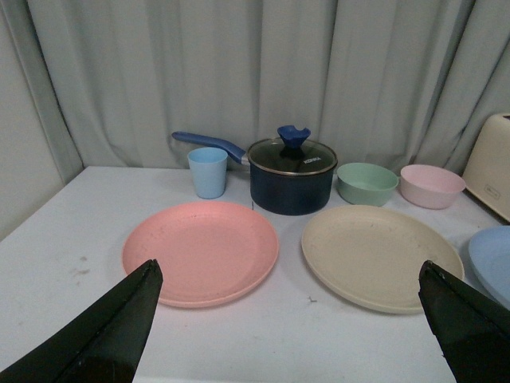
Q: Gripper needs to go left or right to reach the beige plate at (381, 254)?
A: Right!
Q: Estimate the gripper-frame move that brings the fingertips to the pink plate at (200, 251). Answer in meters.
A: Shift 0.092m left, 0.251m down and 0.306m forward.
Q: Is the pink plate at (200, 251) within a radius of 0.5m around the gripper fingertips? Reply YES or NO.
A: YES.
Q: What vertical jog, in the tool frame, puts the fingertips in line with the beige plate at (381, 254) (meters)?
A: It's 0.250m down.
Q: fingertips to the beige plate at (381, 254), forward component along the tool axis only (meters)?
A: 0.297m more.
